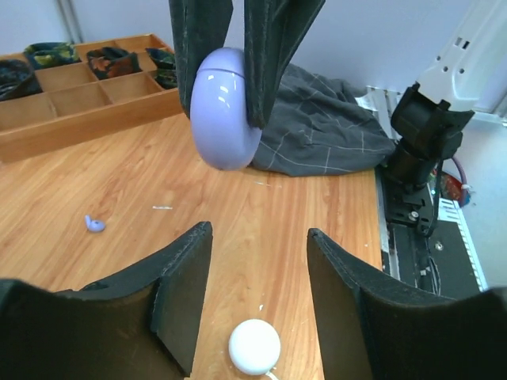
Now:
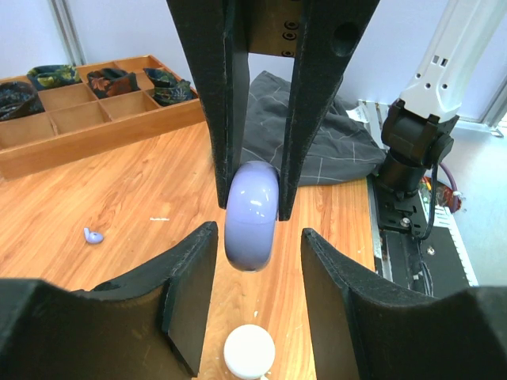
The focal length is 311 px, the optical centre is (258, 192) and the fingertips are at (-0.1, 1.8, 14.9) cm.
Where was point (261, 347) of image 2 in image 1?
[267, 342]
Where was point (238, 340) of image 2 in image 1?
[244, 335]
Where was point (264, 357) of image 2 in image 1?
[269, 352]
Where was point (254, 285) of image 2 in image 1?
[259, 278]
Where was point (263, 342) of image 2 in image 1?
[268, 337]
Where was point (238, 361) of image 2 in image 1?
[243, 355]
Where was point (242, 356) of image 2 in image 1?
[248, 351]
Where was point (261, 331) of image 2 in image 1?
[267, 325]
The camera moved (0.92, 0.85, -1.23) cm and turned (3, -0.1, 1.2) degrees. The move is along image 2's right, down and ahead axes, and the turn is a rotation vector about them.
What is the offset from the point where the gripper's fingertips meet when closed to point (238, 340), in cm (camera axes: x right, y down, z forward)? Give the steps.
Match in image 1: (244, 335)
Lens distortion: small
Without the rotation = (244, 335) rotated by (-3, 0.1, -1.2) degrees = (247, 355)
Shift in y = 355 - 340 = 15 px
Pixels from centre = 355 - 192 = 163 px
Depth = (focal length * move down - pixels from centre * move ahead) / shift = (311 * 0.85 - 163 * (-1.23)) / 15 = (264.35 - (-200.49)) / 15 = 464.84 / 15 = 31.0 cm
Right of the camera ~ -2.0 cm
Down from the camera ~ 14.9 cm
From the fingertips = (right, down, depth) - fingertips = (-2.0, 14.9, 31.0) - (-0.1, 1.8, 14.9) = (-1.9, 13.1, 16.1) cm
Between the fingers? no
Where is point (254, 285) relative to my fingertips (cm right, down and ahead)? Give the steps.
Match in image 1: (259, 278)
Lens distortion: small
Without the rotation = (259, 278) rotated by (-3, 0.1, -1.2) degrees = (262, 296)
Shift in y = 296 - 285 = 11 px
Pixels from centre = 296 - 192 = 104 px
Depth = (focal length * move down - pixels from centre * move ahead) / shift = (311 * 0.85 - 104 * (-1.23)) / 11 = (264.35 - (-127.92)) / 11 = 392.27 / 11 = 35.7 cm
Right of the camera = (x - centre x) * depth / focal length = (254 - 258) * 35.7 / 311 = -0.5 cm
Down from the camera = (y - centre y) * depth / focal length = (285 - 192) * 35.7 / 311 = 10.7 cm
From the fingertips = (right, down, depth) - fingertips = (-0.5, 10.7, 35.7) - (-0.1, 1.8, 14.9) = (-0.4, 8.9, 20.8) cm
Between the fingers? no
